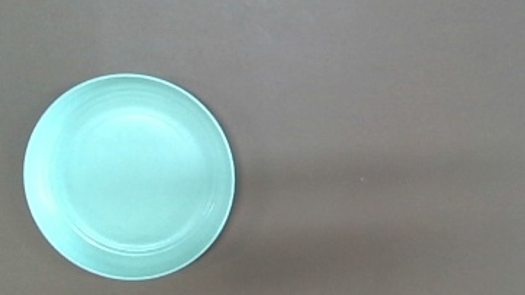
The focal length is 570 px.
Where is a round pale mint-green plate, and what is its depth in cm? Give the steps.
Position in the image: (127, 173)
Edge pixels: (24, 177), (234, 177)
Size in the image = 234 - 24 = 210 px
Actual size ~ 19.8 cm
Distance from the camera = focal length * actual size / size in the image = 570 * 19.8 / 210 = 53.7 cm
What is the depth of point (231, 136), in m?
0.554
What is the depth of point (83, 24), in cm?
53.6
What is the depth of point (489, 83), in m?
0.553
